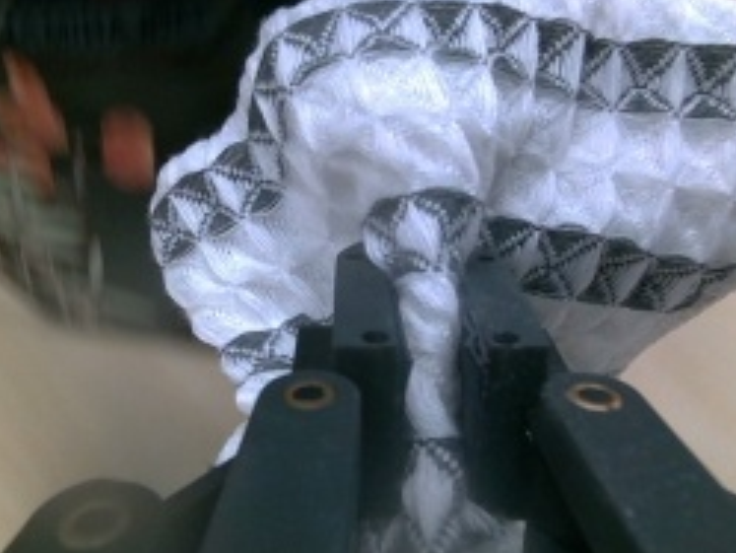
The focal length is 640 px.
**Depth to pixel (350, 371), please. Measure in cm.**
7.7 cm

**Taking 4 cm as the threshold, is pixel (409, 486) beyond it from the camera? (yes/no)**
yes

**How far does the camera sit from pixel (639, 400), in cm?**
6.9 cm

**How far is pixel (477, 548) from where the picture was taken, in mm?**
83 mm

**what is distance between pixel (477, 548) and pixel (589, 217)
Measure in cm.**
4.9 cm

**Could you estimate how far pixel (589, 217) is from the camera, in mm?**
96 mm

